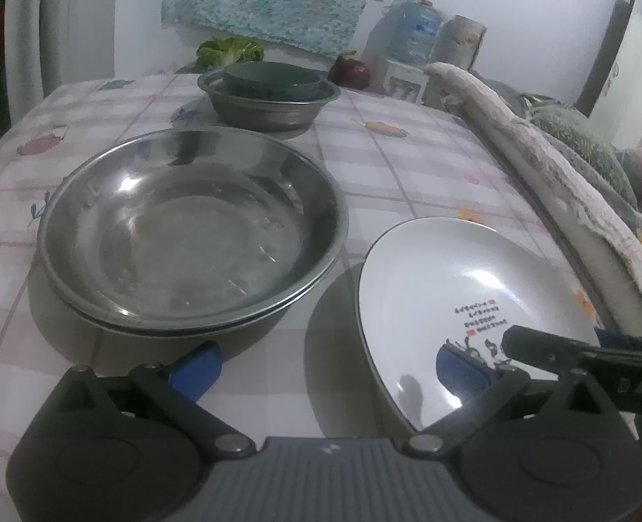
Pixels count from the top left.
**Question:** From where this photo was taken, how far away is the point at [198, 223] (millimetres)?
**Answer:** Approximately 219 millimetres.

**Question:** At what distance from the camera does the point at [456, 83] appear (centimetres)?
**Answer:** Approximately 65.4 centimetres.

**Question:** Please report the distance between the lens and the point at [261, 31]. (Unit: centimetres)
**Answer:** Approximately 167.1 centimetres.

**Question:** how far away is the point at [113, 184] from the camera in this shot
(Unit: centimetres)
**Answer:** Approximately 20.0 centimetres.

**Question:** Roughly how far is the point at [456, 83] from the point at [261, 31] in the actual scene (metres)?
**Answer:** Approximately 1.592 metres.

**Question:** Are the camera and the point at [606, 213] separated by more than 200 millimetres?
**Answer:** Yes.

